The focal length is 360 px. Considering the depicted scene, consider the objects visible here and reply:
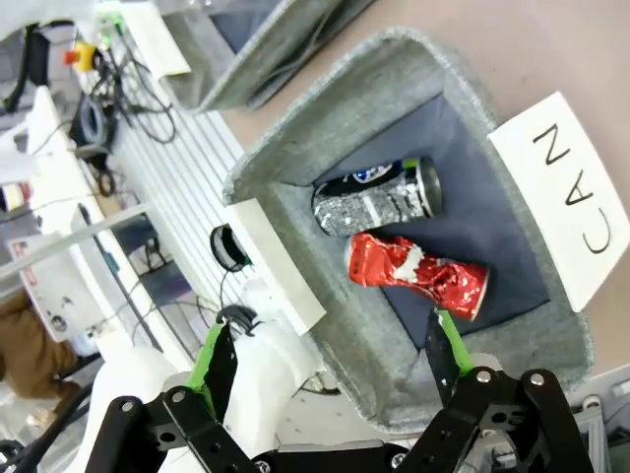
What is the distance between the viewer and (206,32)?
0.987 ft

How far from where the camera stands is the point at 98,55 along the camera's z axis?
53.6cm

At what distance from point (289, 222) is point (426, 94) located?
0.501ft

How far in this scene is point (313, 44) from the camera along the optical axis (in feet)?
0.811

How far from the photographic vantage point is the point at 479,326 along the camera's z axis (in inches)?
11.36

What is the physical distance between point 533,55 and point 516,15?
0.107 feet

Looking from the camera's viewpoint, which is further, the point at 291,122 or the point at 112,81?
the point at 112,81

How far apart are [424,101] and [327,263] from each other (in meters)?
0.157

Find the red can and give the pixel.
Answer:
(418, 277)

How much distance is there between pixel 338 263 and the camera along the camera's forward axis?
12.29 inches

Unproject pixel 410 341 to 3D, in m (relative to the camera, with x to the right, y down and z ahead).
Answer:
(0.095, 0.087, 0.317)

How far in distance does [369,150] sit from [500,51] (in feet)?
0.448

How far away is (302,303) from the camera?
0.275 meters

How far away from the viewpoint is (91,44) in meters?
0.514

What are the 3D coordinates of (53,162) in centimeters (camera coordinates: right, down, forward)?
(-56.1, -18.7, 63.4)

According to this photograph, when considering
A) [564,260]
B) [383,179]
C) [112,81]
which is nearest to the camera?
[564,260]

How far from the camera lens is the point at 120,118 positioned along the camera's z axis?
0.592m

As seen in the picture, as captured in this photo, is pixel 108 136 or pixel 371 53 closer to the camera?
pixel 371 53

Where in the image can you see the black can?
(379, 197)
